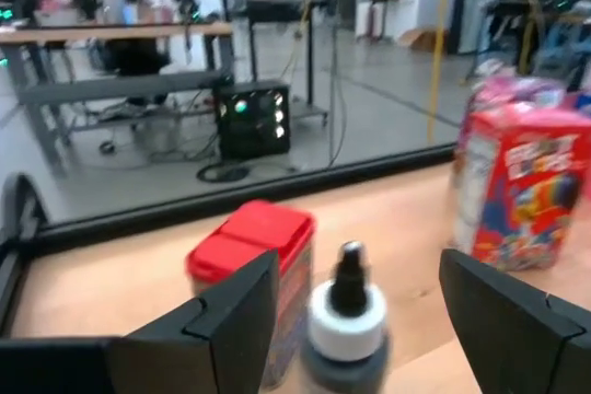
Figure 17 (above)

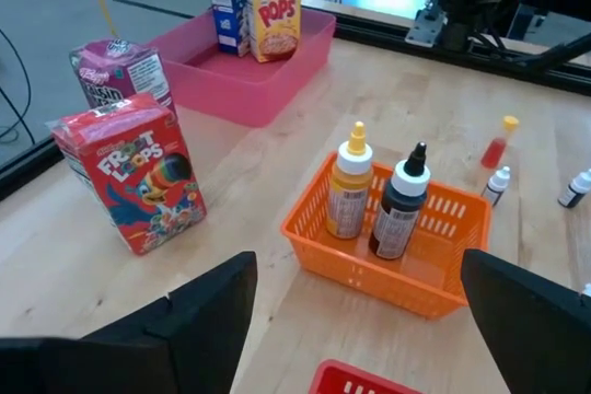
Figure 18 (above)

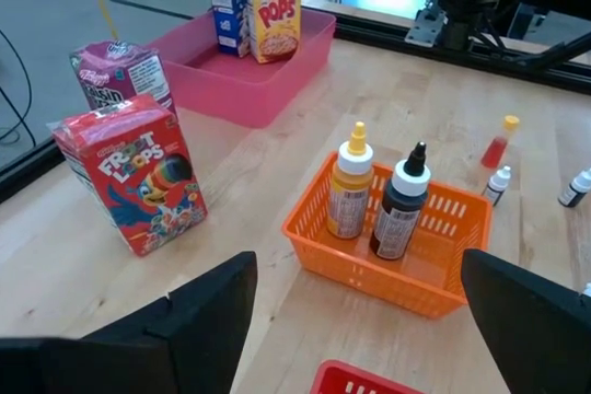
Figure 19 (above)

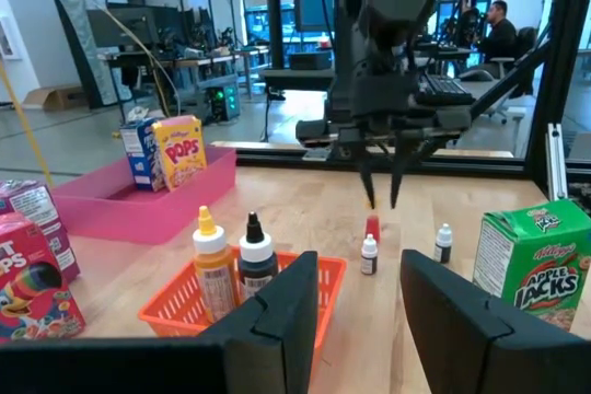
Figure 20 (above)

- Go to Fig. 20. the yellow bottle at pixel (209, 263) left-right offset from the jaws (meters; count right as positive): -0.112
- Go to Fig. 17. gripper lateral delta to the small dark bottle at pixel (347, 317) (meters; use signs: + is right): -0.002
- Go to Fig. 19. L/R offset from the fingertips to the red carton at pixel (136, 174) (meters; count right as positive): -0.155
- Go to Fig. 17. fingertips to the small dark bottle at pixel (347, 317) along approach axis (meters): 0.008
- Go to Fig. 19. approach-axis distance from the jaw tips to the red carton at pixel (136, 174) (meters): 0.164
